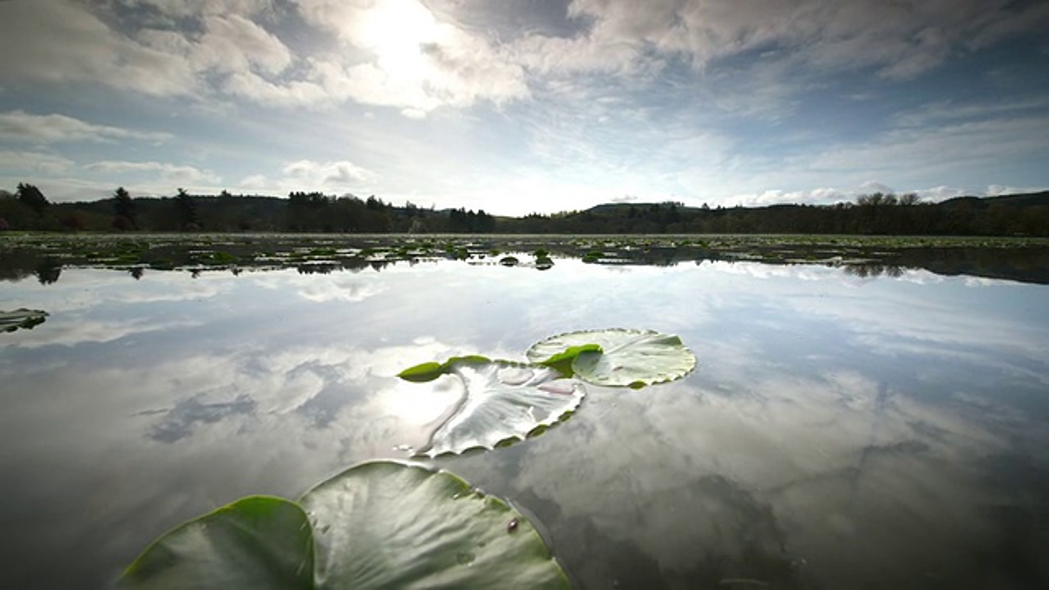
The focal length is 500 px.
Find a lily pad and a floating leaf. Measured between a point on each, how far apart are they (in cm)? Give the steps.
Lily pad: at (502, 403), depth ≈ 59.4 cm
Floating leaf: at (620, 356), depth ≈ 78.3 cm
Gap in the image plane ≈ 18.1 cm
Depth gap = 78.3 - 59.4 = 18.9 cm
Distance = sqrt(gap in the image plane^2 + depth gap^2) = sqrt(18.1^2 + 18.9^2) = 26.2 cm
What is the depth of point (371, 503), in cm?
41.8
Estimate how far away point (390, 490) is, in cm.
43.1
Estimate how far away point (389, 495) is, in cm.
42.7
